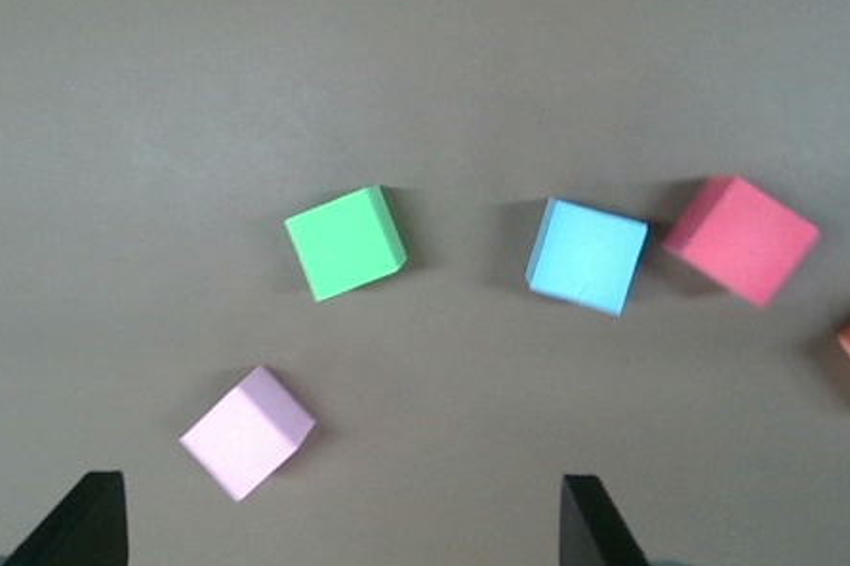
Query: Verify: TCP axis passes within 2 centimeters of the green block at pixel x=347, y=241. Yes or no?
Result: No
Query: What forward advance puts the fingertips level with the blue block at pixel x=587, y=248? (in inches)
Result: 12.5 inches
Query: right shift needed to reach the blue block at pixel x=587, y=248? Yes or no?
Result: Yes
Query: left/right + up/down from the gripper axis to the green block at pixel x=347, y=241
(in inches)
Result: Left by 0.7 inches, then up by 1.2 inches
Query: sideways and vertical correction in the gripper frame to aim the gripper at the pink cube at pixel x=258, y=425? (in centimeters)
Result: Left by 8.2 centimeters, then down by 10.0 centimeters
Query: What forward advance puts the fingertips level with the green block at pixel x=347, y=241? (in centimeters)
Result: 33.7 centimeters
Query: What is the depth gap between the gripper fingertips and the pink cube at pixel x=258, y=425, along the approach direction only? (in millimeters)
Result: 348 millimeters
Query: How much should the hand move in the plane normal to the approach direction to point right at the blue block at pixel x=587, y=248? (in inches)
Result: Right by 5.5 inches, then up by 1.1 inches
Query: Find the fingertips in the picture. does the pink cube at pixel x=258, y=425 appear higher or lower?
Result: Higher
